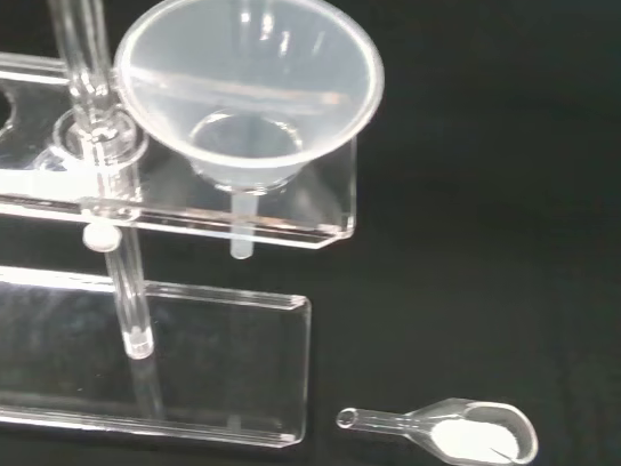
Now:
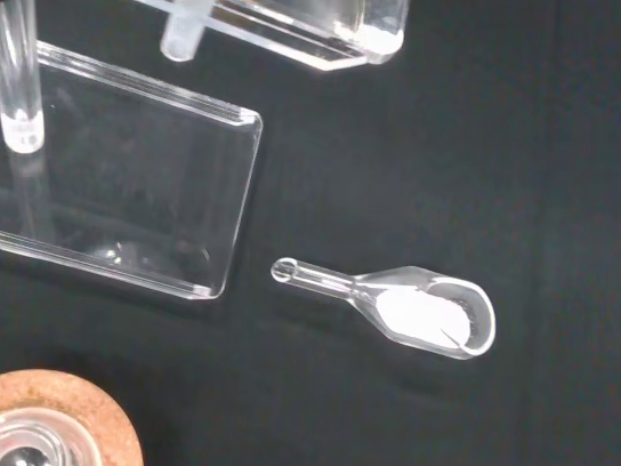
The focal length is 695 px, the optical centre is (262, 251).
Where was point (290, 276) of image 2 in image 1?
[352, 423]
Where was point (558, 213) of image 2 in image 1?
[574, 334]
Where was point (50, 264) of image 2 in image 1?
[167, 439]
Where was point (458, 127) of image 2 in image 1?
[470, 281]
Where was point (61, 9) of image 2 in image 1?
[154, 254]
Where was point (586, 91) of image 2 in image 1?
[574, 234]
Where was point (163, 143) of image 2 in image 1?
[239, 334]
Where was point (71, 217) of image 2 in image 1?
[178, 401]
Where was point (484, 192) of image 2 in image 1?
[504, 328]
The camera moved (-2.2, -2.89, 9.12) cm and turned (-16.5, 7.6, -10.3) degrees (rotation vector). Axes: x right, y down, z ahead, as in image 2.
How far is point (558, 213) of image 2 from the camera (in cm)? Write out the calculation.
Match in image 1: (574, 334)
Lens distortion: small
Corrected for the turn = (574, 334) rotated by (16.5, -7.6, 10.3) degrees = (467, 178)
Disparity in x = 467 - 558 = -91 px
Pixels from centre = 467 - 262 = 205 px
Depth = (focal length * move right - pixels from centre * move ahead) / disparity = (695 * (-2.2) - 205 * 9.12) / (-91) = (-1529 - 1869.6) / (-91) = -3398.6 / (-91) = 37.3 cm
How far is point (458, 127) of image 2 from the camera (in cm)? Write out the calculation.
Match in image 1: (470, 281)
Lens distortion: small
Corrected for the turn = (470, 281) rotated by (16.5, -7.6, 10.3) degrees = (386, 109)
Disparity in x = 386 - 458 = -72 px
Pixels from centre = 386 - 262 = 124 px
Depth = (focal length * move right - pixels from centre * move ahead) / disparity = (695 * (-2.2) - 124 * 9.12) / (-72) = (-1529 - 1130.88) / (-72) = -2659.88 / (-72) = 36.9 cm
